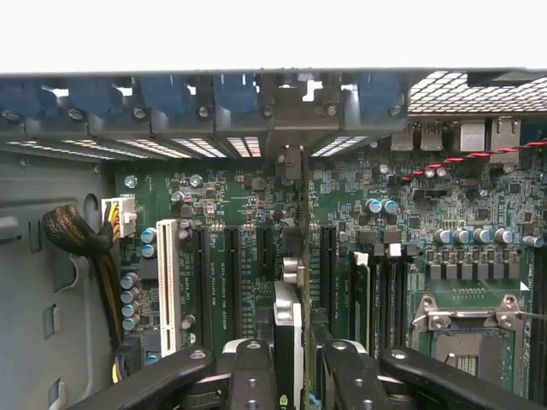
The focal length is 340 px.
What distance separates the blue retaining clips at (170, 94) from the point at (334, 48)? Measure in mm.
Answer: About 50 mm.
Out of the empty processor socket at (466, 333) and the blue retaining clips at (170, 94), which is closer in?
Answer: The blue retaining clips.
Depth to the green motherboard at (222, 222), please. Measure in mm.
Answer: About 219 mm.
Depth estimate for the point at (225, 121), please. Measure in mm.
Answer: About 108 mm.
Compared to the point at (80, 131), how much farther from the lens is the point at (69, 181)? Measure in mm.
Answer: About 70 mm.
